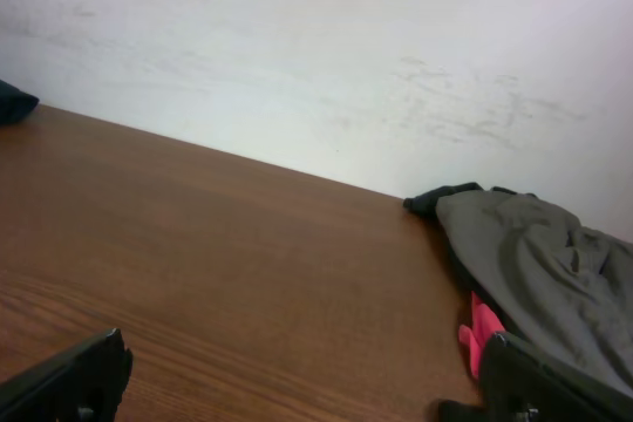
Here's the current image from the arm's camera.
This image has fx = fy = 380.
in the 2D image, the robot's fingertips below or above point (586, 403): above
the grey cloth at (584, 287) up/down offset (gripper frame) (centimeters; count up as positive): -16.1
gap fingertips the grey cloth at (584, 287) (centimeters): 41.1
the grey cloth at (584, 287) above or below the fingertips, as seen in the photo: above
